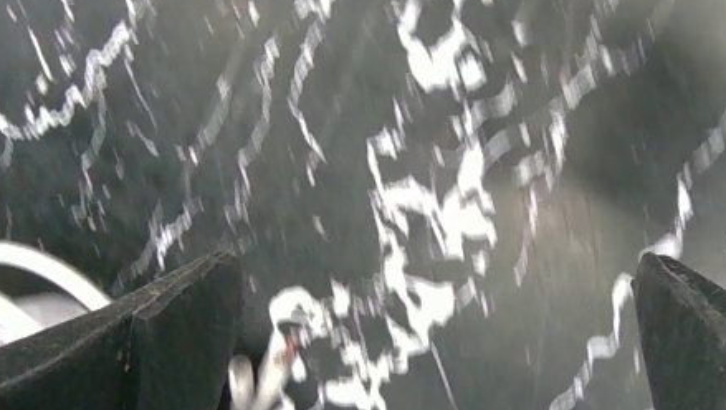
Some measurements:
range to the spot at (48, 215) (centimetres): 31.4
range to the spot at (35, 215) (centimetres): 31.6
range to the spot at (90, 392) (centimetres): 9.6
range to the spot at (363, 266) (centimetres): 26.1
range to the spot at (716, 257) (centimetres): 20.9
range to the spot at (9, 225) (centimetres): 32.4
